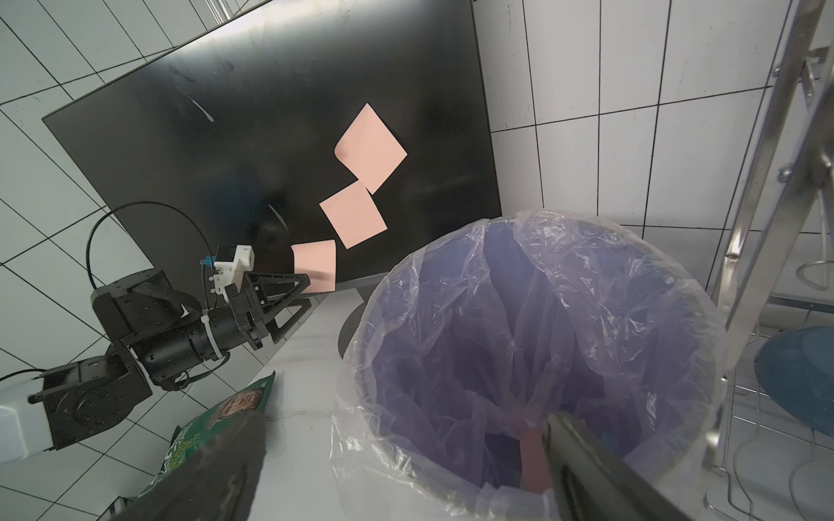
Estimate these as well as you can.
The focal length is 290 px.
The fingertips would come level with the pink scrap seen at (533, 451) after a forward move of 14.1 cm.
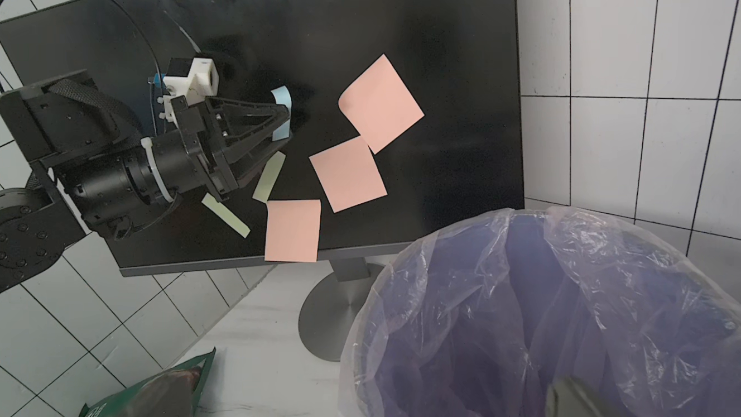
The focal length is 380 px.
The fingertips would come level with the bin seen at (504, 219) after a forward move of 23.8 cm.
